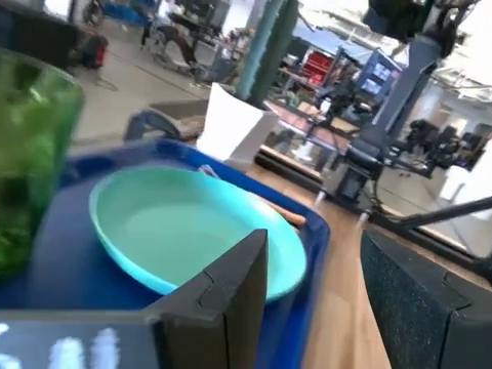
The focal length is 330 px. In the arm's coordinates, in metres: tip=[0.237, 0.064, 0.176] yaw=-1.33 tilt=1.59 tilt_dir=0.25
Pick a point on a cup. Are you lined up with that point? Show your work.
Cup: pixel (5, 163)
Where the gripper would land, going straight down: below the picture
Gap right in the picture ≈ -0.184 m
Gap up in the picture ≈ 0.114 m
Picture right, in the arm's axes = (cos(yaw), sin(yaw)) = (cos(-1.33), sin(-1.33)) = (0.238, -0.971)
Picture up, in the arm's axes = (-sin(yaw), cos(yaw)) = (0.971, 0.238)
Move = gap right × picture right + gap up × picture up = -0.184 × (0.238, -0.971) + 0.114 × (0.971, 0.238) = (0.067, 0.206) m
Goal = tip + move = (0.237, 0.064) + (0.067, 0.206) = (0.304, 0.270) m
Distance to move = √(0.067² + 0.206²) = 0.217 m
Lined up (within 0.02 m)? 0.217 ≥ 0.02, so no
